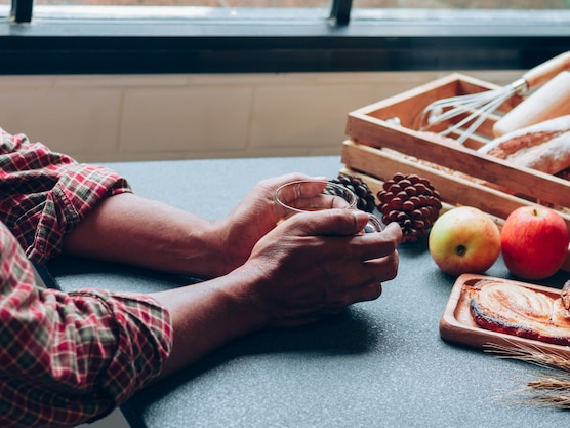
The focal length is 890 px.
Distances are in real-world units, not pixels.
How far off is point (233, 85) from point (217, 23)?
0.48 ft

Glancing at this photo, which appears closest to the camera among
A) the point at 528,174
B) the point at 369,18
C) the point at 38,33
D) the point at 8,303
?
the point at 8,303

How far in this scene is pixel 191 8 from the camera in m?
1.97

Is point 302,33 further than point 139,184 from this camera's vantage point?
Yes

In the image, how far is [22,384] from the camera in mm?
818

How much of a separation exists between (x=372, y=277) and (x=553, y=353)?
23 cm

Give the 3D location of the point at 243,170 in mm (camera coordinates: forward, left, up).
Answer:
(1529, 72, 74)

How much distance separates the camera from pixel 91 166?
1242 millimetres

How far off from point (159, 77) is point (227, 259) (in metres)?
0.81

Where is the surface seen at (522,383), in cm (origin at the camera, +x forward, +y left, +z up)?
(99, -26, -19)

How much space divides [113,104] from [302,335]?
95cm

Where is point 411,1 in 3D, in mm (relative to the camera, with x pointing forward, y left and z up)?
(2190, -312, 524)

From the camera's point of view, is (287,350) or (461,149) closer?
(287,350)

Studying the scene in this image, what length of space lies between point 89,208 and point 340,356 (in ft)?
1.34

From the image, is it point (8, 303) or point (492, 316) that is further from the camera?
point (492, 316)

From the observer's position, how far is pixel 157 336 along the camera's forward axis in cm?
90

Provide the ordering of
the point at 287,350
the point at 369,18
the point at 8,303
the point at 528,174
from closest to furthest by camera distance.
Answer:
the point at 8,303 < the point at 287,350 < the point at 528,174 < the point at 369,18

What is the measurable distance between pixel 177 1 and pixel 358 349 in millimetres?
1145

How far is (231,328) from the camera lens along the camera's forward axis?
100 centimetres

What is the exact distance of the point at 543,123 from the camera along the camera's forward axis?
55.7 inches

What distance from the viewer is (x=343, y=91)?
2.04 meters

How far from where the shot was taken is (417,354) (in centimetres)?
103

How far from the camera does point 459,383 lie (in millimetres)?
980
